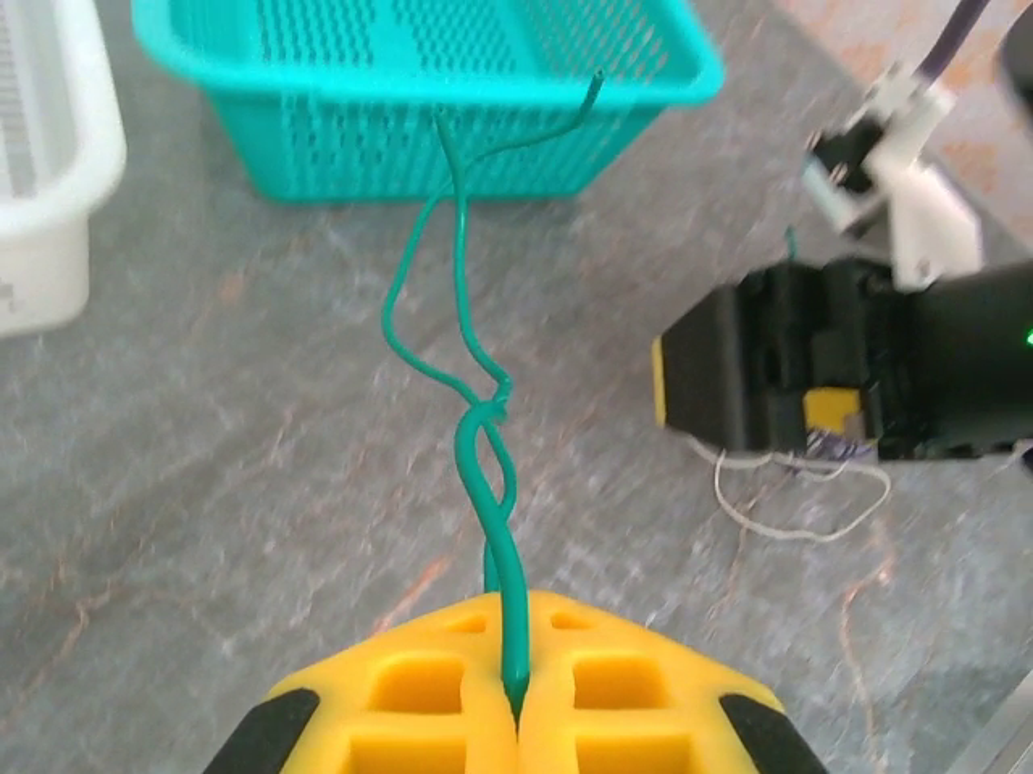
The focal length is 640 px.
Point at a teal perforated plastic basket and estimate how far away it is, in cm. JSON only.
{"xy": [355, 145], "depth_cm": 29.3}
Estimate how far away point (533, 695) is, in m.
0.063
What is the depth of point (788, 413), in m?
0.212
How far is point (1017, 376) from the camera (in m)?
0.176
